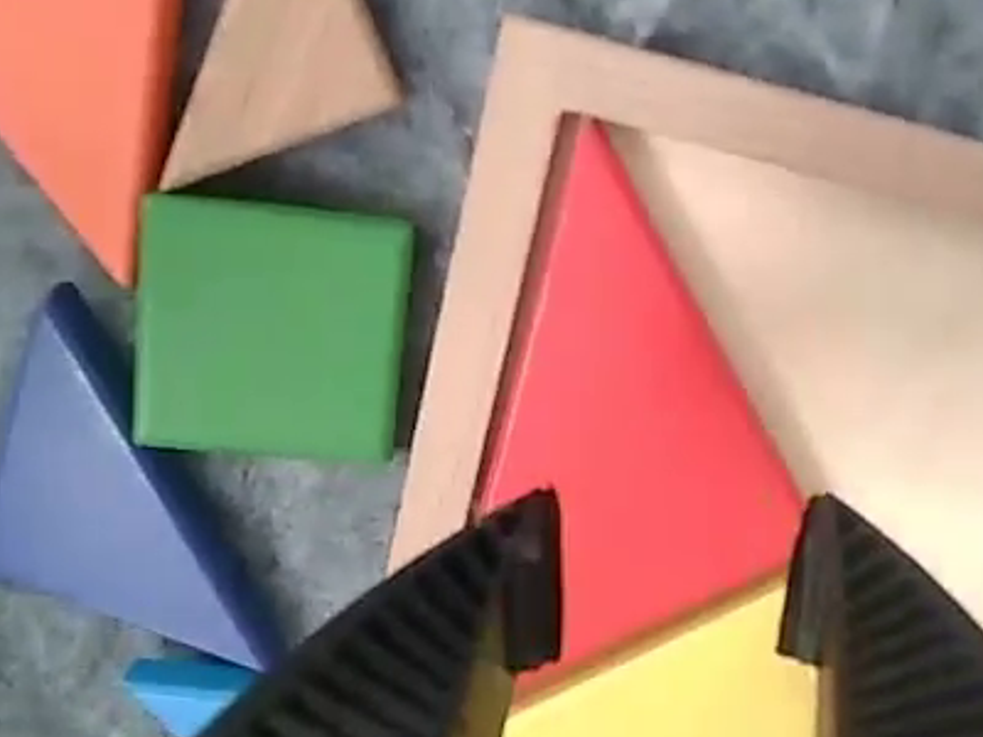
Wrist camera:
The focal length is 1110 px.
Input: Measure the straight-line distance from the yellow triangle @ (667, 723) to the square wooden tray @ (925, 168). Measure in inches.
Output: 3.7
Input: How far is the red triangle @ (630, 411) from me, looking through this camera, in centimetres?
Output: 16.0
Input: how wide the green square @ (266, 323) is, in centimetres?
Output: 3.7
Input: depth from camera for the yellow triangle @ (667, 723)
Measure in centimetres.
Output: 17.5
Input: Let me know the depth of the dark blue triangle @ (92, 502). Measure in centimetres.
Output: 16.7
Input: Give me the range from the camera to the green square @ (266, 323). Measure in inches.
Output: 6.2
